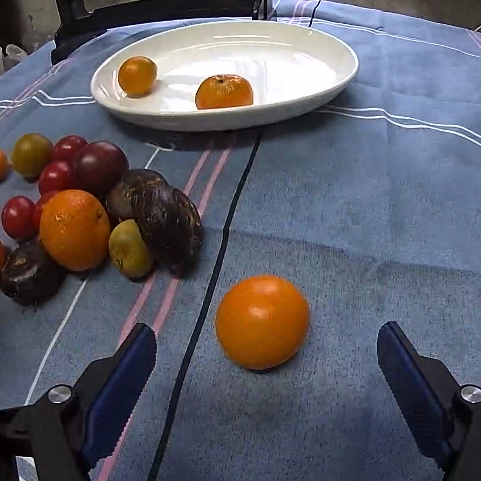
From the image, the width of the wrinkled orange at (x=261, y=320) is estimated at 4 cm.
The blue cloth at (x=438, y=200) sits 20 cm from the camera.
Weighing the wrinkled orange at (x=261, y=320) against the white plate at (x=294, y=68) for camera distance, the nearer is the wrinkled orange.
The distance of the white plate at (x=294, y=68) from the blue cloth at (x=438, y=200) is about 21 cm.
